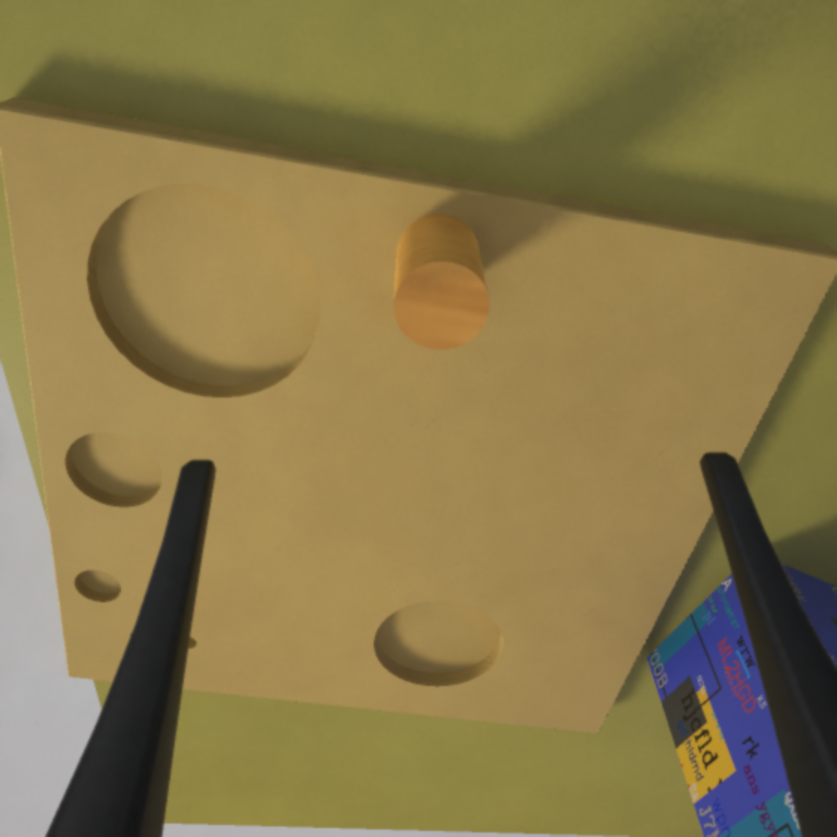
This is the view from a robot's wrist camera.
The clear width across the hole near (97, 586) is 1.3 cm.
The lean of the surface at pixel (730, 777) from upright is 0 deg.
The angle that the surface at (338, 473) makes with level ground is 0 deg.
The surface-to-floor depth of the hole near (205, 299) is 0.5 cm.
